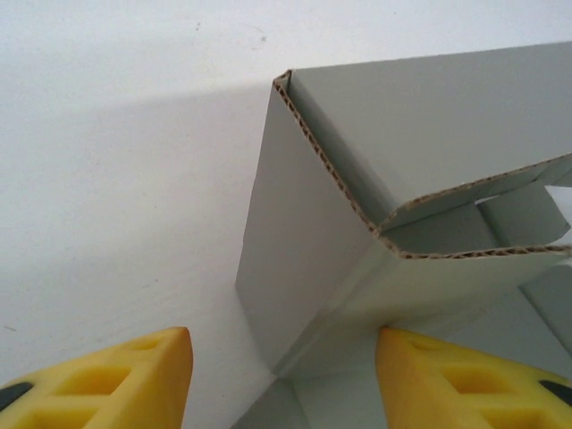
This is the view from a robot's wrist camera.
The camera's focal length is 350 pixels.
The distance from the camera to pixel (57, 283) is 0.133 m.
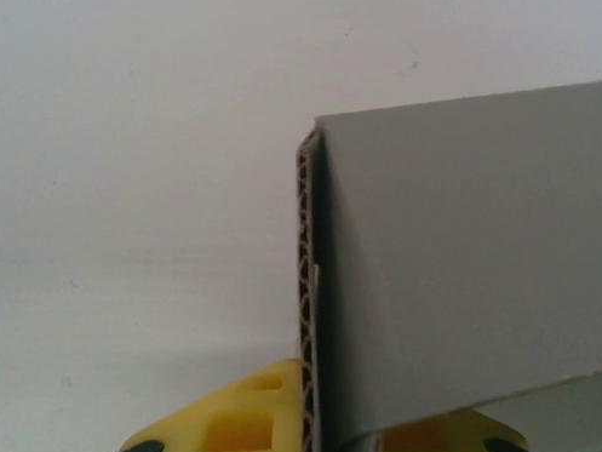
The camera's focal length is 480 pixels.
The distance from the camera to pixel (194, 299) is 0.202 m.
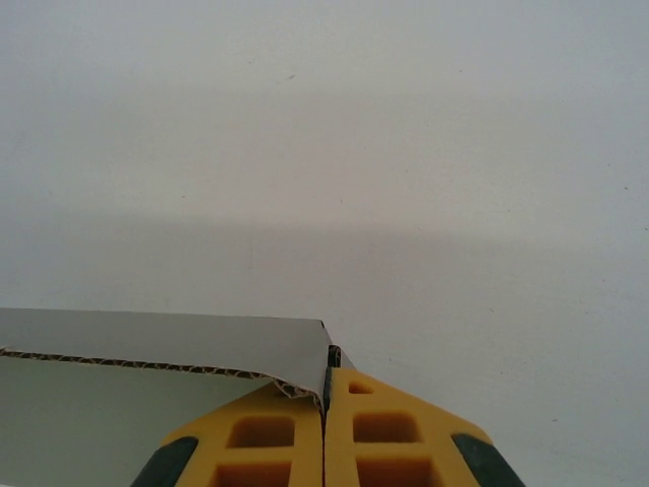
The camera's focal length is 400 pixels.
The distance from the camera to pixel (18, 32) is 0.357 m.
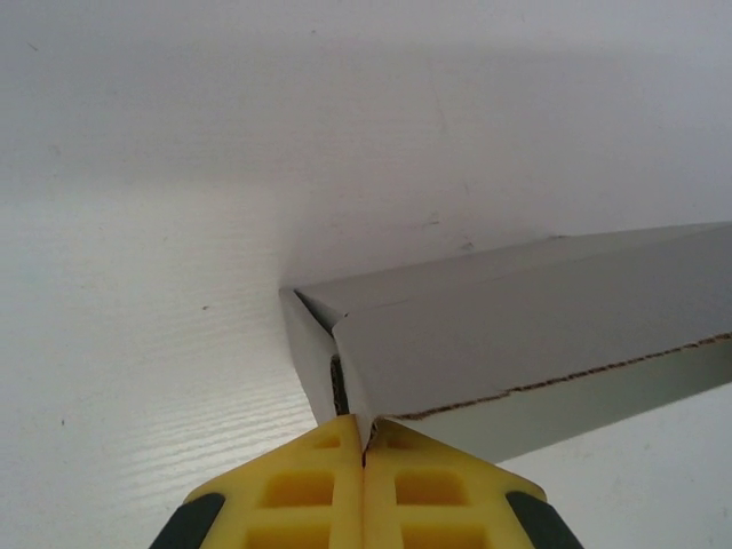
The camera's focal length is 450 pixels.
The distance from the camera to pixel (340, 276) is 0.207 m.
